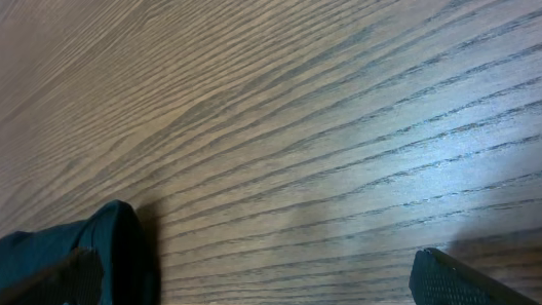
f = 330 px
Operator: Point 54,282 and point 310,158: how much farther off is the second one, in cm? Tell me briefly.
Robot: Just about 9.3cm.
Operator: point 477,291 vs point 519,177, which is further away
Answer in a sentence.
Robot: Point 519,177 is farther.
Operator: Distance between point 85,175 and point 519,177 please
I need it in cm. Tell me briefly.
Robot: Somewhere around 29.0cm.
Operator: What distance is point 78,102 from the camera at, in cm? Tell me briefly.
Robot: 29.3cm, roughly.
